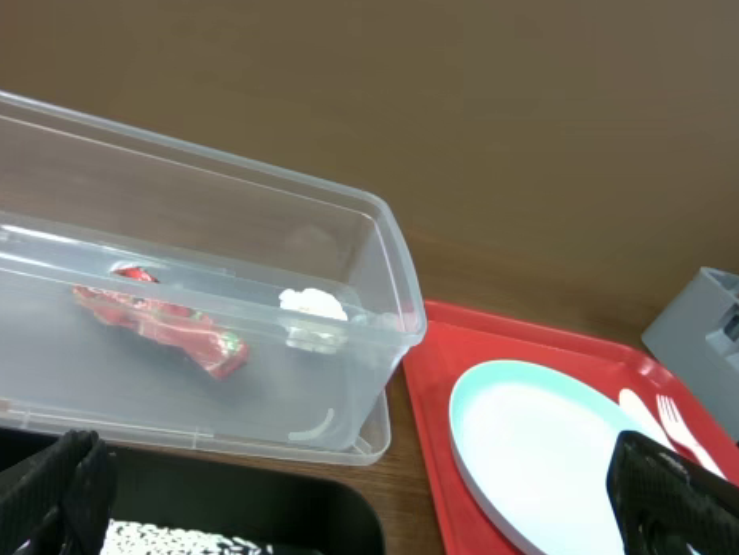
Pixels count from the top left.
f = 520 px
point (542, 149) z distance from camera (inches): 24
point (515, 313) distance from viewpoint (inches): 22
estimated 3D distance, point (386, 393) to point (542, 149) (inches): 15
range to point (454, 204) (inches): 25
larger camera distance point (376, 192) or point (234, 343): point (376, 192)
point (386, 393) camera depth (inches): 15
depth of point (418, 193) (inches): 24
